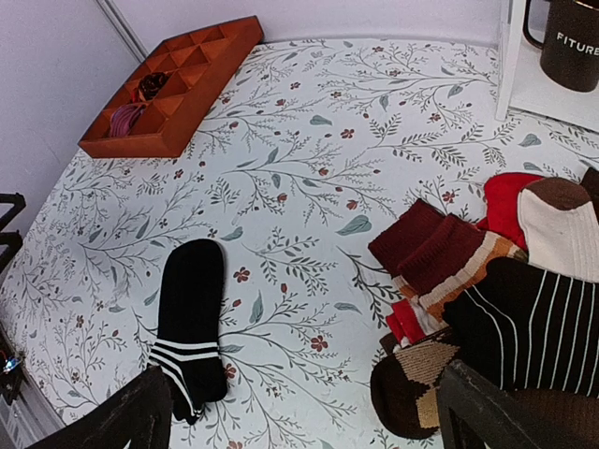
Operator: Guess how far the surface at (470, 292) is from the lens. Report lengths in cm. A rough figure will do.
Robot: The camera is 21 cm from the surface at (470, 292).
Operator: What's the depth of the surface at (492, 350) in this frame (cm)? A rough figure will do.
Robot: About 17 cm from the camera.
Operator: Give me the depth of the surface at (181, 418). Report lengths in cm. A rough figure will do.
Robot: Looks like 24 cm.
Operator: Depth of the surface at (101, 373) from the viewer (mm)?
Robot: Maybe 297 mm.
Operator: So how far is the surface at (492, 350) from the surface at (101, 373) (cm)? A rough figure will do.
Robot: I'd say 39 cm.
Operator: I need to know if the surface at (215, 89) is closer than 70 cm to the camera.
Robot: Yes.
